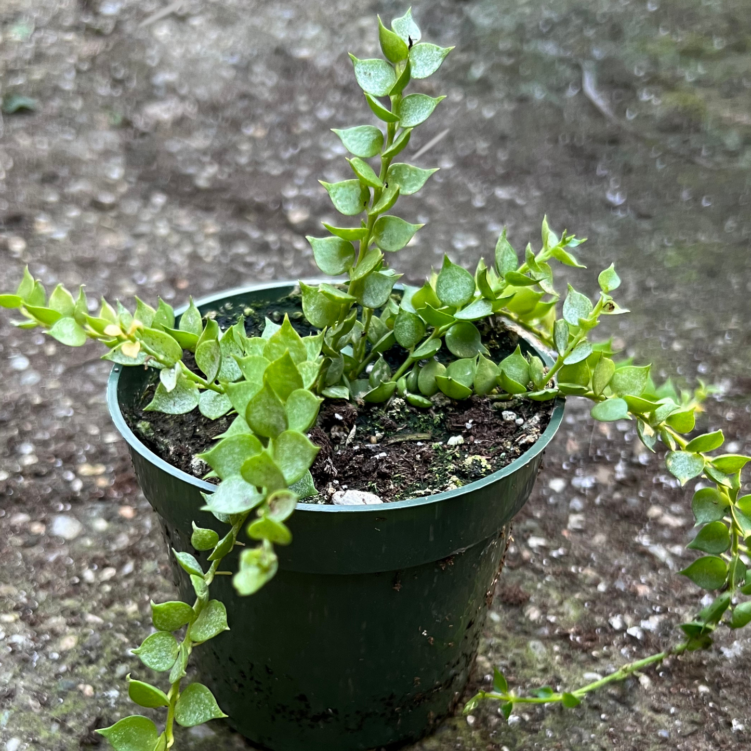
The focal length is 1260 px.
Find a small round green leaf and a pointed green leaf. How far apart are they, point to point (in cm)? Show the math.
Small round green leaf: pixel (293, 454), depth ≈ 28.5 cm
Pointed green leaf: pixel (234, 496), depth ≈ 28.8 cm
Offset across the image ≈ 1.7 cm
Depth offset = 28.8 − 28.5 = 0.3 cm
Straight-line distance = √(offset across the image² + depth offset²) = √(1.7² + 0.3²) = 1.7 cm
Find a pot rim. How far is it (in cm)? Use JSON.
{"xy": [324, 508], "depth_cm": 34.0}
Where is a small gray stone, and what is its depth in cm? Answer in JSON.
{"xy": [354, 498], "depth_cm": 35.9}
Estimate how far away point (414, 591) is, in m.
0.37
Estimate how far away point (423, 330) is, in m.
0.38
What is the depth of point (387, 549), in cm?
35.1
